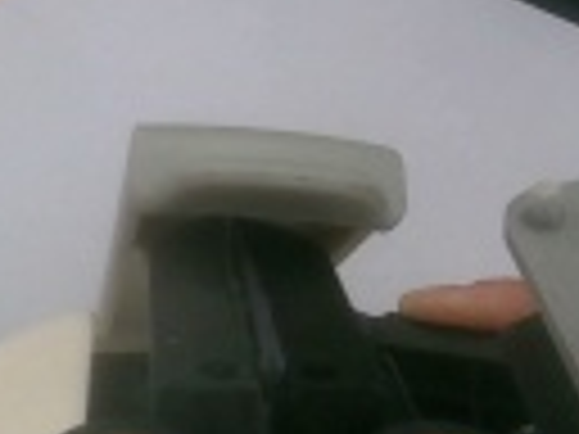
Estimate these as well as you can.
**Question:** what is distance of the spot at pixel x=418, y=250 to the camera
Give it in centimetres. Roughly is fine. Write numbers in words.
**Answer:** Thirty-six centimetres

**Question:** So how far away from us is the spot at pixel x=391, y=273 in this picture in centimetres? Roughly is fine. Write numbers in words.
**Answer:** Thirty-five centimetres

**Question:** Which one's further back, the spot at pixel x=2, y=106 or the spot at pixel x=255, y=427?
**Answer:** The spot at pixel x=2, y=106

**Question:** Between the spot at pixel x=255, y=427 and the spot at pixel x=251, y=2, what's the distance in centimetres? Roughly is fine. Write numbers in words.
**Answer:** Forty centimetres

